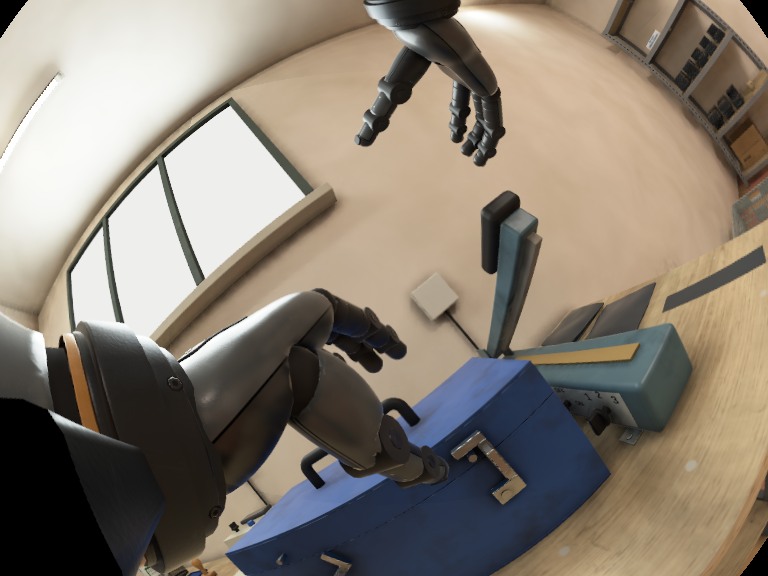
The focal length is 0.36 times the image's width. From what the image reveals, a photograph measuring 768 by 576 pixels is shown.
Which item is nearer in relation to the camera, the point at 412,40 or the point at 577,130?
the point at 412,40

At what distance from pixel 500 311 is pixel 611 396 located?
0.198 m

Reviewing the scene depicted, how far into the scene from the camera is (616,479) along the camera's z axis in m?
0.138

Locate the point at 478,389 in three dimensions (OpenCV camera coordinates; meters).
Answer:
(0.083, 0.089, 0.222)

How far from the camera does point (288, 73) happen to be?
39.52 inches

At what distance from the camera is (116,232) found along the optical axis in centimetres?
82.5

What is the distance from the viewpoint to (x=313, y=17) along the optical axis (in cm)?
91.4

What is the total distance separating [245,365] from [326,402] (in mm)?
29

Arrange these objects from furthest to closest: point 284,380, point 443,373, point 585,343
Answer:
point 443,373, point 585,343, point 284,380

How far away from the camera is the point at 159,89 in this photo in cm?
72.9

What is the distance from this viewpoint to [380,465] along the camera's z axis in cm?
9.0

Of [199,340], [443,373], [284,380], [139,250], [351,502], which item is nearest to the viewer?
[284,380]

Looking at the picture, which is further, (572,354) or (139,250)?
(139,250)

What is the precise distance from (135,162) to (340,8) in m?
1.364

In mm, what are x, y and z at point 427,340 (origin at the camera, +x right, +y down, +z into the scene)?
(106, 128, 662)

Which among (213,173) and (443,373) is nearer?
(443,373)

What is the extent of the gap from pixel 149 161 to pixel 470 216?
4.941 feet

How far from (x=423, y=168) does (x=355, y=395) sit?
0.826m

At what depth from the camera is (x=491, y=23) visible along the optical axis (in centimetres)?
114.0

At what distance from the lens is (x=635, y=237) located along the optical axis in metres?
0.705

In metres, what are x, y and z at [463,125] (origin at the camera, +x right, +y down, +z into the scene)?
(0.088, -0.179, 0.260)

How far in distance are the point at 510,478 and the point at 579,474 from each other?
7.4cm

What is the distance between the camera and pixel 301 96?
0.935 meters
